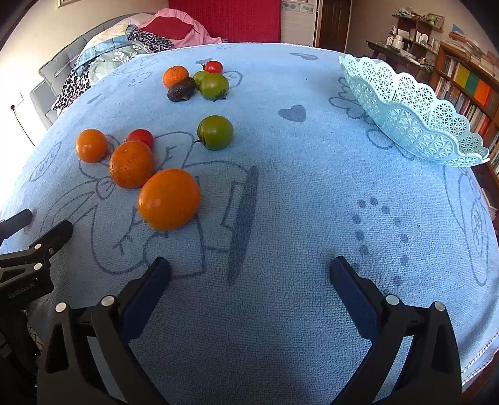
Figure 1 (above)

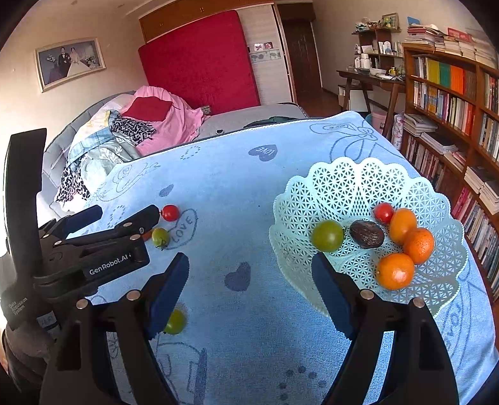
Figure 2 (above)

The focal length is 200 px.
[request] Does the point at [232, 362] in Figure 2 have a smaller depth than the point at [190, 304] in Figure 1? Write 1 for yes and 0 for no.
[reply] 0
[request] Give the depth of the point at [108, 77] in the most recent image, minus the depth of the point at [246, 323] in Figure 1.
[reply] 1.621 m.
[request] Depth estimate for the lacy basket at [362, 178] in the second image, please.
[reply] 0.232 m.
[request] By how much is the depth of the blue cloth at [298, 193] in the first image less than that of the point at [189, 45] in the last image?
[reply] 2.101 m.
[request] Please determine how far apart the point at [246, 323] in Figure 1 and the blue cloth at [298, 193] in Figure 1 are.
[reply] 0.093 m.
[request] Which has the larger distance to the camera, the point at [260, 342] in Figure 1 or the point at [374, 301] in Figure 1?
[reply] The point at [260, 342] in Figure 1.
